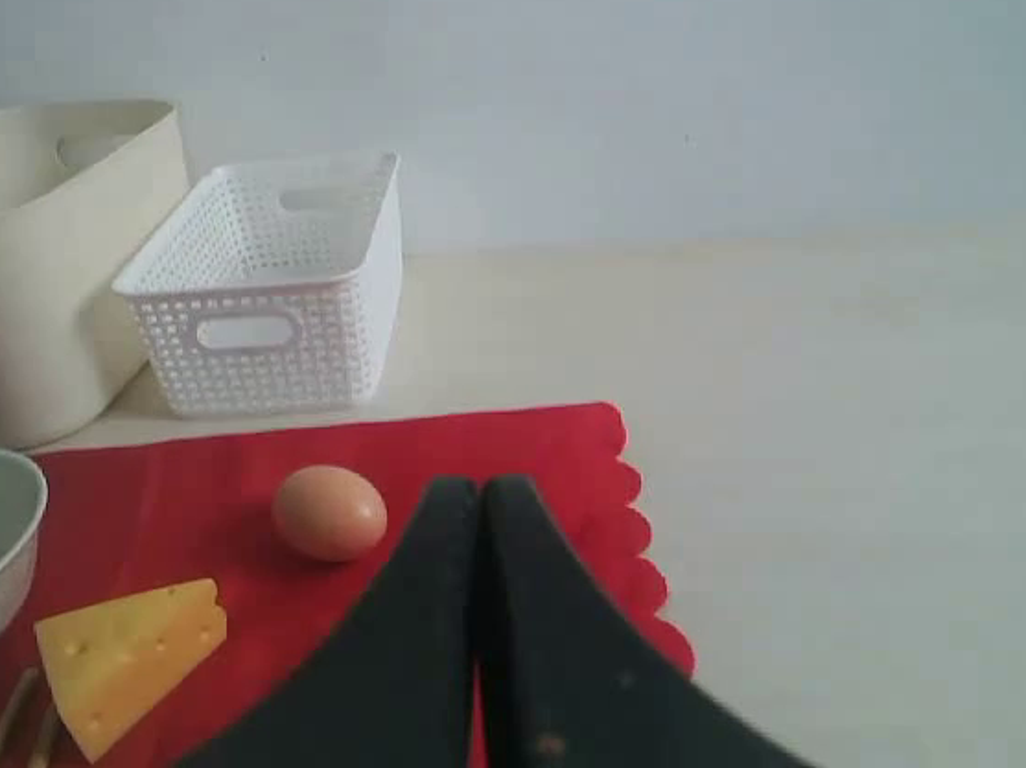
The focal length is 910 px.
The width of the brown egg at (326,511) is 5.2 centimetres.
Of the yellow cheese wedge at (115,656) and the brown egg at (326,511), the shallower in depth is the yellow cheese wedge.
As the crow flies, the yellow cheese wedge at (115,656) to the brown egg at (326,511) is 10.1 centimetres.
